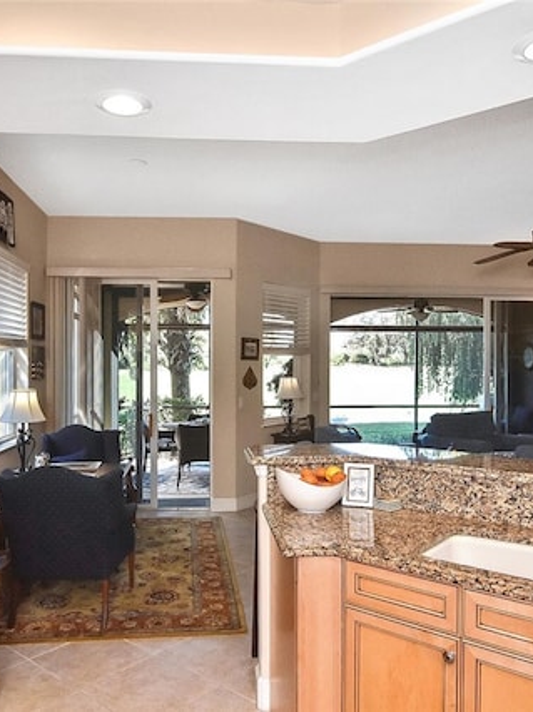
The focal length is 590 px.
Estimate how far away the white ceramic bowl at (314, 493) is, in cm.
221.3
